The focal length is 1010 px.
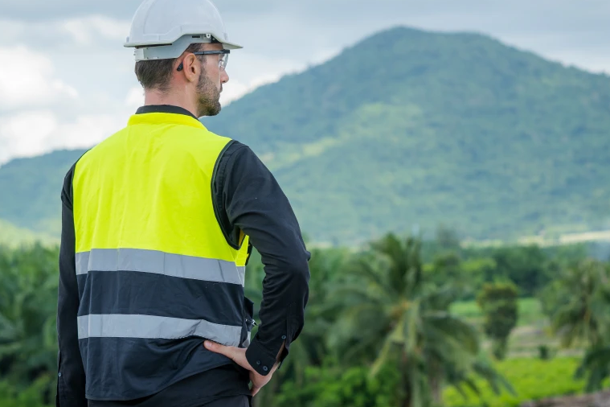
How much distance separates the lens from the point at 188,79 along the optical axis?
11.2ft

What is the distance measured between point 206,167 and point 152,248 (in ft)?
1.00

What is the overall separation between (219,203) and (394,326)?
46.4 meters

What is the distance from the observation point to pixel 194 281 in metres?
3.16

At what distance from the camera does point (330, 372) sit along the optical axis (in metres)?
51.7

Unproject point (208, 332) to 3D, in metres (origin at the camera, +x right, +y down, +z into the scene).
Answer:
(-0.30, 0.40, 3.16)

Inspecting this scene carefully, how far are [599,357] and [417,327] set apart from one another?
17411 mm

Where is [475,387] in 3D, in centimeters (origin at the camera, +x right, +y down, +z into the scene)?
(884, 956, 5389)

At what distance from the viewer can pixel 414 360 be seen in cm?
4877

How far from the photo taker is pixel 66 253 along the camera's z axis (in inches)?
139

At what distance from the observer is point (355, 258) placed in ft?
163

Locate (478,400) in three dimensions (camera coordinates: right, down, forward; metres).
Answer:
(12.37, 14.05, 74.02)

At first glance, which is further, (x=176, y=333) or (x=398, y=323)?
(x=398, y=323)

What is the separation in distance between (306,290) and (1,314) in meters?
53.0

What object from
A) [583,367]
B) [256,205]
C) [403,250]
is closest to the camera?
[256,205]

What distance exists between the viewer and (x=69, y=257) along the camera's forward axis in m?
3.53

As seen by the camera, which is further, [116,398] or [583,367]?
[583,367]

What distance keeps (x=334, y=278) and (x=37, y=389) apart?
18235 mm

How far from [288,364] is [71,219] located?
173ft

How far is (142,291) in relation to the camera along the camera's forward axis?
10.4 ft

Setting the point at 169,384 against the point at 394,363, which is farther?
the point at 394,363

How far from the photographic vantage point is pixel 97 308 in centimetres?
327

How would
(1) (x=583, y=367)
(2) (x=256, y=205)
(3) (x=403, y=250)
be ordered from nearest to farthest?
(2) (x=256, y=205) → (3) (x=403, y=250) → (1) (x=583, y=367)
